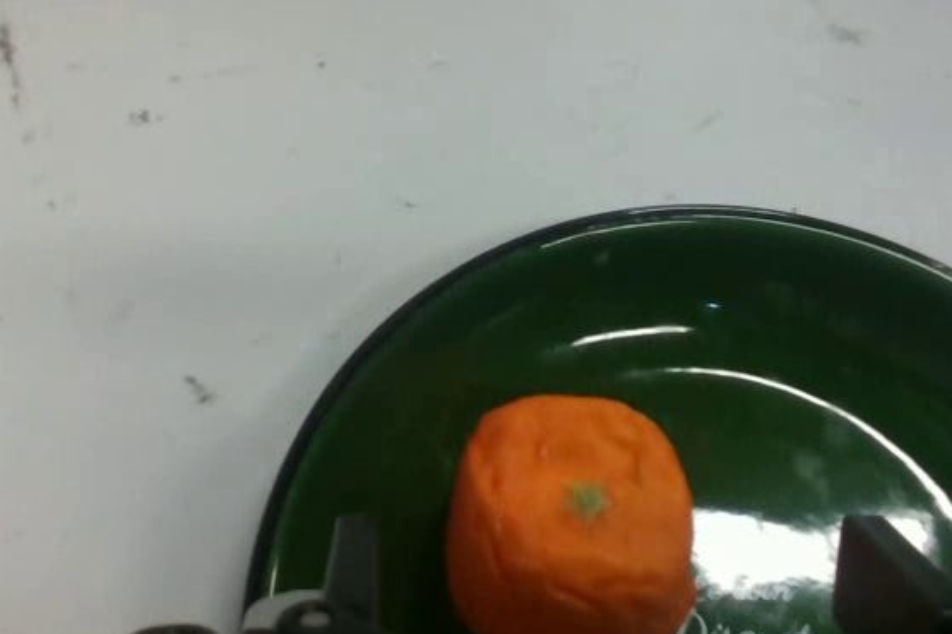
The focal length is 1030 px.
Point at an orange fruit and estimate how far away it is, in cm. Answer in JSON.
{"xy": [572, 530], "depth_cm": 22.3}
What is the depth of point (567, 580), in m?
0.22
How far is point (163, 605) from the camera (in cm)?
26.4
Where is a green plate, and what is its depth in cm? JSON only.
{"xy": [404, 388], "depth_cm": 26.3}
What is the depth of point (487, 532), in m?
0.23
